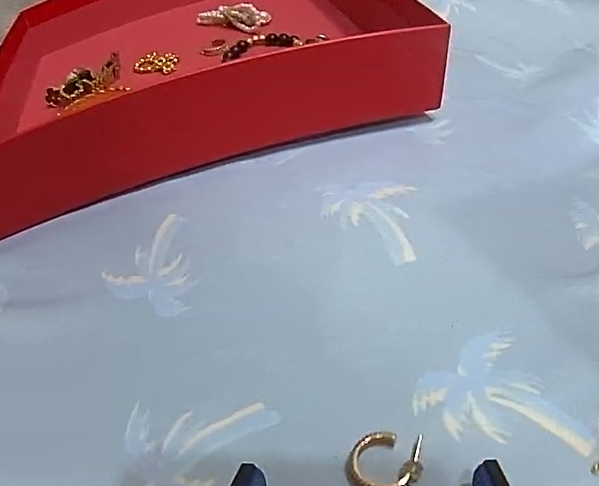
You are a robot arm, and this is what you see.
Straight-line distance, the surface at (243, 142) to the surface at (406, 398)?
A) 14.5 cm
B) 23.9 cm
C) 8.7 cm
A
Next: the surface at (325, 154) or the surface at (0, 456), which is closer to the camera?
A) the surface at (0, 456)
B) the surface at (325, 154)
A
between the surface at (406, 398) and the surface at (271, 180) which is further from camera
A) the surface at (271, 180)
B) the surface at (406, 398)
A
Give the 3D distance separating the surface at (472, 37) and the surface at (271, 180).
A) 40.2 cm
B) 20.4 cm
B
